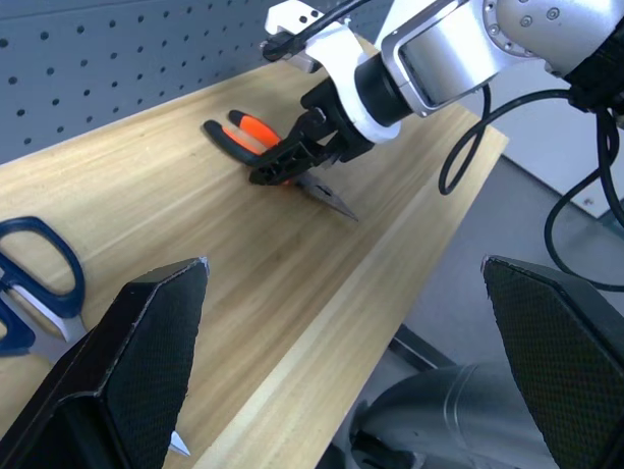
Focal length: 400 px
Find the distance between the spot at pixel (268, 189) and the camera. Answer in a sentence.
Looking through the camera, the spot at pixel (268, 189) is about 364 millimeters away.
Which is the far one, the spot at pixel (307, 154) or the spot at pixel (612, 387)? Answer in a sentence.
Comparing how far the spot at pixel (307, 154) and the spot at pixel (612, 387) are from the camera, the farther is the spot at pixel (307, 154).
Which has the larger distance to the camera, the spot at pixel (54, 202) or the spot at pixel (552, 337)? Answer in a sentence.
Of the spot at pixel (54, 202) and the spot at pixel (552, 337), the one farther from the camera is the spot at pixel (54, 202).
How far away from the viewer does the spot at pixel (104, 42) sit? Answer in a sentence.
As far as I can tell, the spot at pixel (104, 42) is 291 millimeters from the camera.
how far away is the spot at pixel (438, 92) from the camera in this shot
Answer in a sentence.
The photo places the spot at pixel (438, 92) at a depth of 256 millimeters.
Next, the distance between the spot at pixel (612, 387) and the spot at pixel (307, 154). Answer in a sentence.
The Euclidean distance from the spot at pixel (612, 387) to the spot at pixel (307, 154) measures 277 millimeters.
